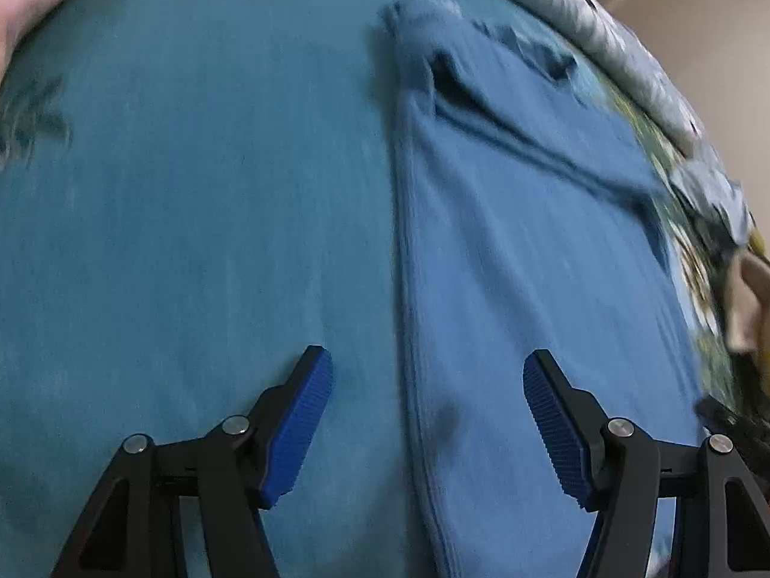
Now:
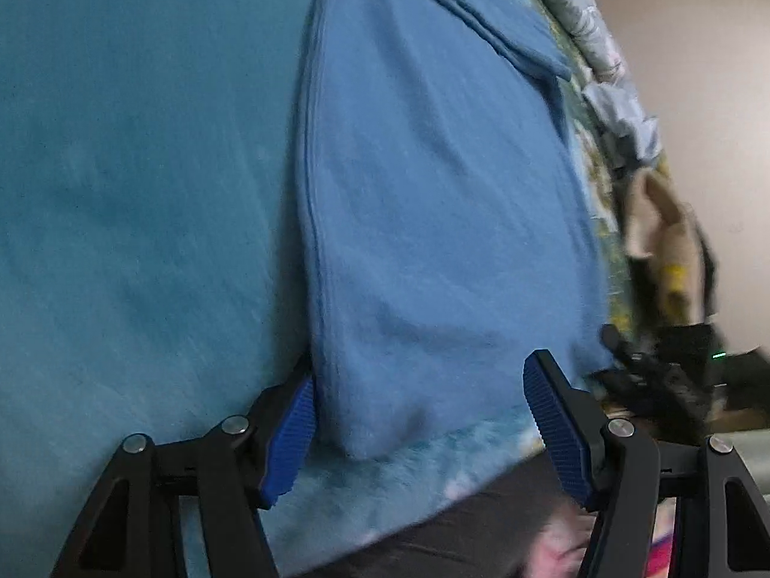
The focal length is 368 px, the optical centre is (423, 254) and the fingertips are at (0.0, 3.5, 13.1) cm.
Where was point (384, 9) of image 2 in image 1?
[472, 217]
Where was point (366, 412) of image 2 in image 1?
out of view
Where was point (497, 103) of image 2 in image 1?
[600, 271]
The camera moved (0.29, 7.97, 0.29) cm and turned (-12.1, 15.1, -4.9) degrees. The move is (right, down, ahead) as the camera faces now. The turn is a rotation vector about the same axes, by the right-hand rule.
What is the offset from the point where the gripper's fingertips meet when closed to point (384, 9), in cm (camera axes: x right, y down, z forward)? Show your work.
Match in image 1: (472, 217)
Lens distortion: too large to triangulate
Estimated depth ≈ 17.2 cm
Right of the camera ≈ -2.2 cm
Down from the camera ≈ -13.7 cm
From the fingertips = (right, down, depth) - fingertips = (-2.2, -13.7, 17.2) - (0.0, 3.5, 13.1) = (-2.2, -17.2, 4.1) cm
Would closing now pinch that exact spot? no
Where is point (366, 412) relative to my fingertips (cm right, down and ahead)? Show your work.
Match in image 1: out of view, so can't triangulate
Estimated depth ≈ 11.4 cm
Right of the camera ≈ -1.9 cm
Down from the camera ≈ 5.3 cm
From the fingertips = (right, down, depth) - fingertips = (-1.9, 5.3, 11.4) - (0.0, 3.5, 13.1) = (-1.9, 1.8, -1.7) cm
Would closing now pinch that exact spot? maybe
